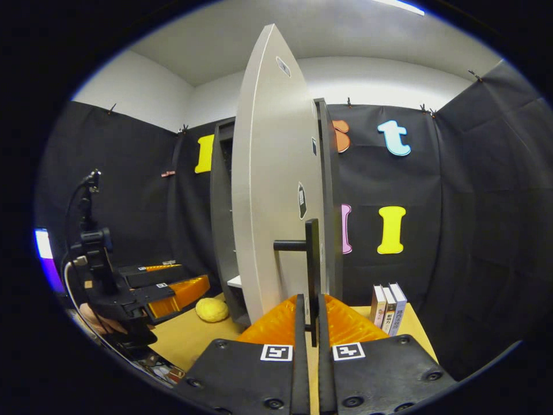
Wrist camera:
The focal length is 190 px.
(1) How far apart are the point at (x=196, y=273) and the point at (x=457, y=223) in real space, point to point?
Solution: 1576 mm
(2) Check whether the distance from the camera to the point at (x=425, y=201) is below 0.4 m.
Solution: No
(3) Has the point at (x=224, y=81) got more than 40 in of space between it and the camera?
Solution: Yes
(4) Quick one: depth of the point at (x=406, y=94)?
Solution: 801 mm
